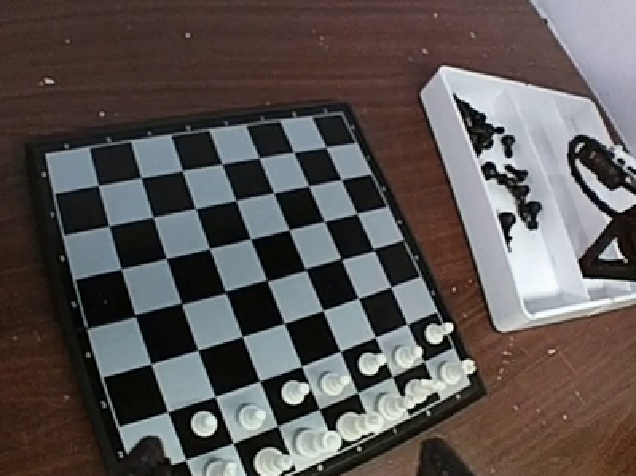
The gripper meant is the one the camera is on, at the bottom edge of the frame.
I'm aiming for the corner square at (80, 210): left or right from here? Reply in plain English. Relative to the gripper, the corner square at (80, 210) is on the left.
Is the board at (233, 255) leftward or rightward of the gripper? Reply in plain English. Horizontally, the board is offset from the gripper to the left.
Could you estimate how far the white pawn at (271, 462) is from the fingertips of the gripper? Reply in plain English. Straight-line range from the fingertips to the white pawn at (271, 462): 9 inches.
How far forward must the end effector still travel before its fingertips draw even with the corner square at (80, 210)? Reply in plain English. Looking down the gripper's axis, the fingertips are behind the corner square at (80, 210) by 10 inches.
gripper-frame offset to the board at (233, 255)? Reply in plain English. In the gripper frame, the offset from the fingertips to the board at (233, 255) is 2 inches left, 4 inches down and 10 inches forward.
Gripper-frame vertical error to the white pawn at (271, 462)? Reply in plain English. In the gripper's frame, the vertical correction needed to align with the white pawn at (271, 462) is 7 inches down.
